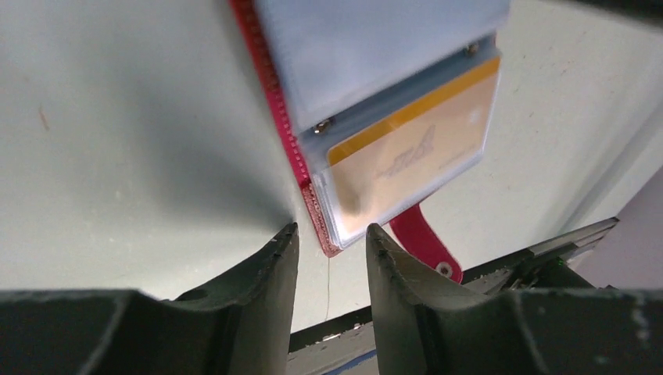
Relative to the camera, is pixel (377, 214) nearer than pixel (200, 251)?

no

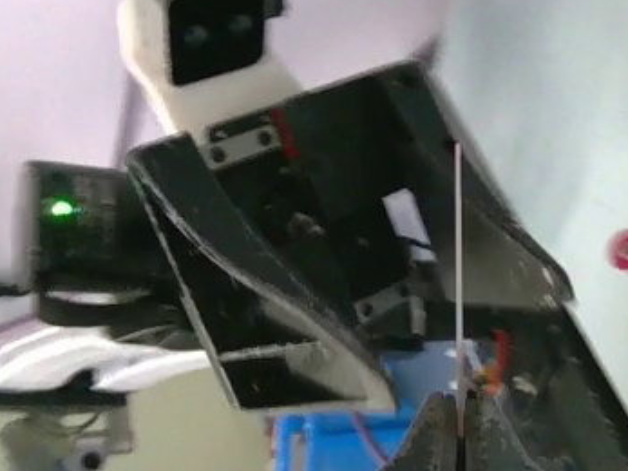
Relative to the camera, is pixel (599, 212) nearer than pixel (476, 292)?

no

